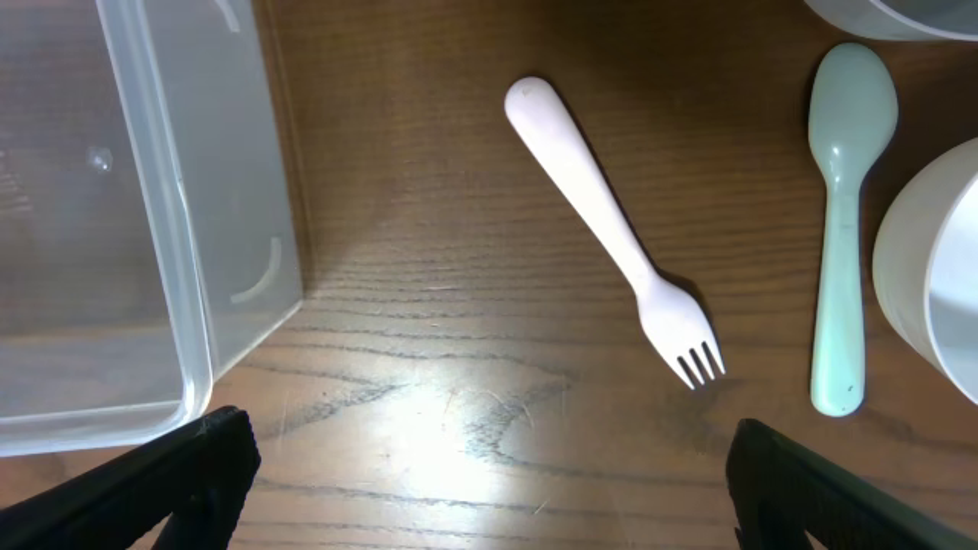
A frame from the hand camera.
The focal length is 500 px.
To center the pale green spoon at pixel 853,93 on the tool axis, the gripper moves 146 mm to the right and 55 mm up.
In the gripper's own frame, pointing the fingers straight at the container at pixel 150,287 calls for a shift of 164 mm to the left and 35 mm down.
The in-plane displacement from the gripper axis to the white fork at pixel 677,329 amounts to 85 mm to the right and 42 mm down.
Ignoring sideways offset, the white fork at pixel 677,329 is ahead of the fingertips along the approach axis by 118 mm.
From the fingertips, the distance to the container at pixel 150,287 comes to 220 mm.
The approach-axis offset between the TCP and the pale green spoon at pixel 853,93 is 136 mm.
